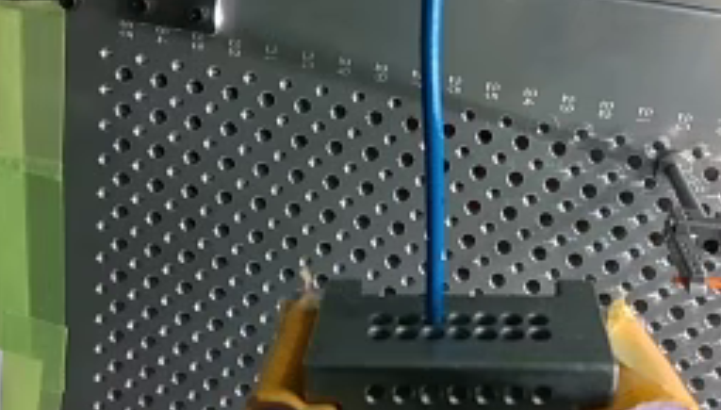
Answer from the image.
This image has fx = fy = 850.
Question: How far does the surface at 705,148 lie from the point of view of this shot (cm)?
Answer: About 42.4cm.

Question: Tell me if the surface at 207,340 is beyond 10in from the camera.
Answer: Yep.

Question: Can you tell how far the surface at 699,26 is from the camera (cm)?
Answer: About 40.8cm.

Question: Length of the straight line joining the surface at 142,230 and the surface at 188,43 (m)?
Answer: About 0.113m.

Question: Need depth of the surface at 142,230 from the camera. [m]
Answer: About 0.507m.

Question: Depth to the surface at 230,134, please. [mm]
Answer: About 480mm.

